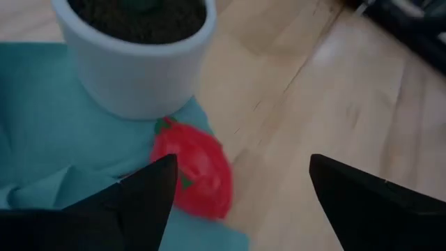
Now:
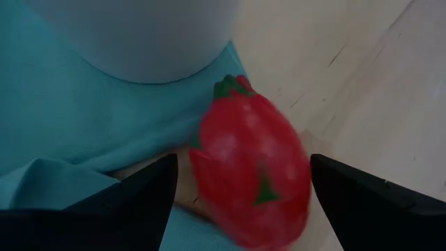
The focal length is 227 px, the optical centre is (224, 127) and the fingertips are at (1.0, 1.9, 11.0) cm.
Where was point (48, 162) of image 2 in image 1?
[78, 168]
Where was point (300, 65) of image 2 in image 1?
[237, 109]
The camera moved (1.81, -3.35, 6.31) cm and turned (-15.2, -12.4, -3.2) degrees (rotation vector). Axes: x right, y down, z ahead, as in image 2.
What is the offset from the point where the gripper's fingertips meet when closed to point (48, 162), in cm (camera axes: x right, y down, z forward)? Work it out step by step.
Same point in image 1: (78, 168)
Lens distortion: small
With the camera's turn undone = (78, 168) rotated by (15.2, 12.4, 3.2) degrees = (141, 100)
Parallax in x = 141 - 48 = 93 px
Pixels from centre = 141 - 224 = -83 px
Depth = (focal length * move right - pixels from centre * move ahead) / parallax = (227 * 1.81 - (-83) * 6.31) / 93 = (410.87 - (-523.73)) / 93 = 934.6 / 93 = 10.0 cm
Right of the camera: about -7.9 cm
Down from the camera: about 1.6 cm
Offset = (right, down, depth) - fingertips = (-7.9, 1.6, 10.0) - (1.0, 1.9, 11.0) = (-8.9, -0.3, -1.0) cm
Between the fingers? no
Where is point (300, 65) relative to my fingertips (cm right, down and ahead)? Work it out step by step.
Same point in image 1: (237, 109)
Lens distortion: small
With the camera's turn undone = (237, 109) rotated by (15.2, 12.4, 3.2) degrees = (293, 46)
Parallax in y = 46 - 65 = -19 px
Pixels from centre = 46 - 127 = -81 px
Depth = (focal length * move down - pixels from centre * move ahead) / parallax = (227 * (-3.35) - (-81) * 6.31) / (-19) = (-760.45 - (-511.11)) / (-19) = -249.34 / (-19) = 13.1 cm
Right of the camera = (x - centre x) * depth / focal length = (300 - 224) * 13.1 / 227 = 4.4 cm
Down from the camera = (y - centre y) * depth / focal length = (65 - 127) * 13.1 / 227 = -3.6 cm
Offset = (right, down, depth) - fingertips = (4.4, -3.6, 13.1) - (1.0, 1.9, 11.0) = (3.4, -5.5, 2.1) cm
Between the fingers? no
